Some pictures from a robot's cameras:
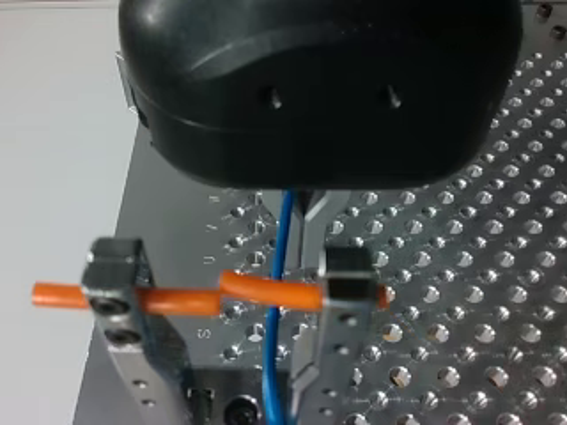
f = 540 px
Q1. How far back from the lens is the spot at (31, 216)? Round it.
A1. approximately 0.29 metres

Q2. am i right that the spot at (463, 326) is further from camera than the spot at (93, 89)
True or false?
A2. false

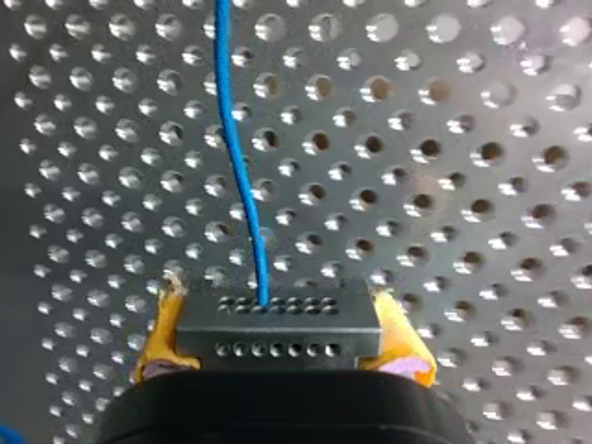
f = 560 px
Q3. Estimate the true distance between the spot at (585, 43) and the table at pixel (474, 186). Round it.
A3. approximately 0.06 metres

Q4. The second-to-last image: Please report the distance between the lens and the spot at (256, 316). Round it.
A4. approximately 0.24 metres

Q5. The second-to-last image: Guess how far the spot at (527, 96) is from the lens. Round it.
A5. approximately 0.35 metres

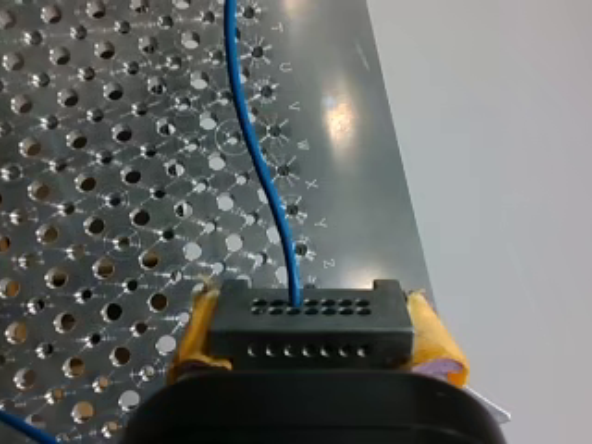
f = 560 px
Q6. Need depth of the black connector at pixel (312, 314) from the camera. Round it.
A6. approximately 0.12 metres

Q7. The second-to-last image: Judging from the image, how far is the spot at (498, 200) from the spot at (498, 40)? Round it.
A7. approximately 0.05 metres

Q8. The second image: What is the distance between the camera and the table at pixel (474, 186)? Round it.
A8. approximately 0.20 metres

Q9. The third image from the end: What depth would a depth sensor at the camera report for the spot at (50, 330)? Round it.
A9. approximately 0.25 metres

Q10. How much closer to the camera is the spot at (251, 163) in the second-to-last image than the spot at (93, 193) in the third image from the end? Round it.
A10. 0.08 metres

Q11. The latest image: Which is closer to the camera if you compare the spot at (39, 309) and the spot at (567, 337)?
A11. the spot at (39, 309)

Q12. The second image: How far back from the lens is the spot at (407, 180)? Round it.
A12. approximately 0.21 metres

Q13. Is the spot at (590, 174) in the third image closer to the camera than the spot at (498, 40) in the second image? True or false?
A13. false

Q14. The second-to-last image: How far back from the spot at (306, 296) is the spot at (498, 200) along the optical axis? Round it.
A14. approximately 0.08 metres

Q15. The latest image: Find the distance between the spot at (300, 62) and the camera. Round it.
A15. approximately 0.28 metres

